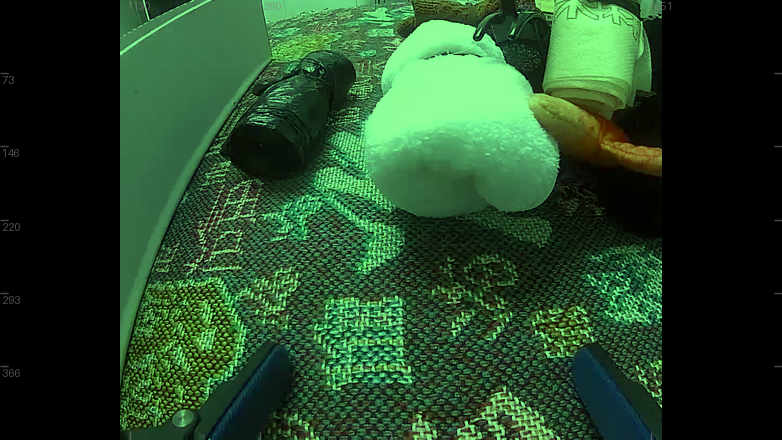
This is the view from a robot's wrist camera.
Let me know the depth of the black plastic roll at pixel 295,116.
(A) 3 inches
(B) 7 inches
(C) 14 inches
B
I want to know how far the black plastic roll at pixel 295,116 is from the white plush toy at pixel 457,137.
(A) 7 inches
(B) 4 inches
B
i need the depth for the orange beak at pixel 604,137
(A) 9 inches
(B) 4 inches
B
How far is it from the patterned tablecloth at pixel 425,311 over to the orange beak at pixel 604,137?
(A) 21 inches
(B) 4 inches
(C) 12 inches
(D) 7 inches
B
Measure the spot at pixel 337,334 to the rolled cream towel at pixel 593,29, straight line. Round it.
7 inches
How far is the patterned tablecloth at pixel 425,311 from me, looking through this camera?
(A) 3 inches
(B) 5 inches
B
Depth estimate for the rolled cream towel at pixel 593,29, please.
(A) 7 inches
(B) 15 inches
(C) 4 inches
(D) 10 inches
C
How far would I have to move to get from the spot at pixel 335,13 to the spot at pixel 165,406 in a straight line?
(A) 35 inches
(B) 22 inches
B
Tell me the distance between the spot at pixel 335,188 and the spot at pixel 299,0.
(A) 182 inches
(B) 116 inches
B
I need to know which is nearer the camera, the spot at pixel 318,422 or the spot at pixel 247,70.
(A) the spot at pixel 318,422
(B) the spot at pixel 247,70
A
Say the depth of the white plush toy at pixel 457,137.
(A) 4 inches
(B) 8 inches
A
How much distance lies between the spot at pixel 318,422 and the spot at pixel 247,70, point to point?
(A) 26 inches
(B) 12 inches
B
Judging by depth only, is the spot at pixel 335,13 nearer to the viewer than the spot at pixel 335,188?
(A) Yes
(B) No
B
